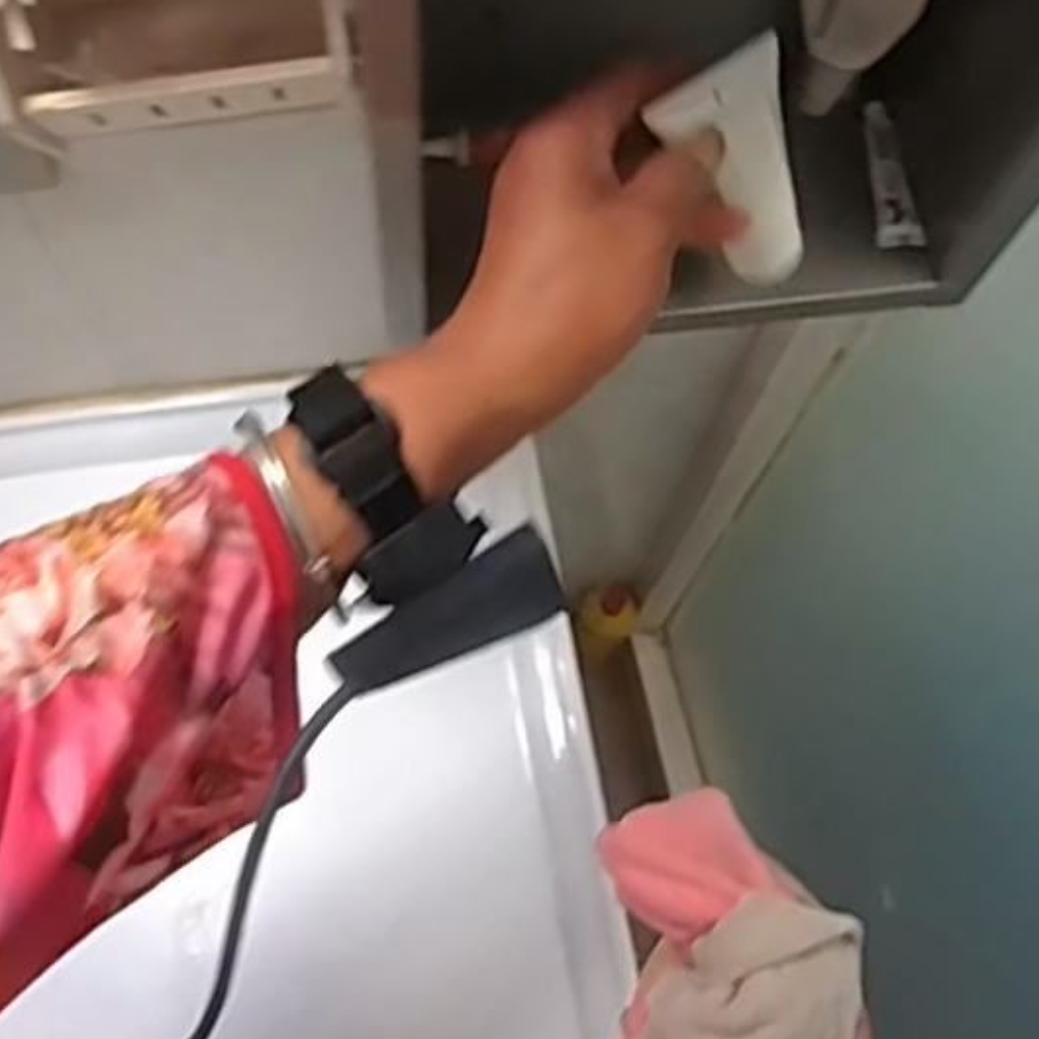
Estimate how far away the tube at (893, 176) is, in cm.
50.2
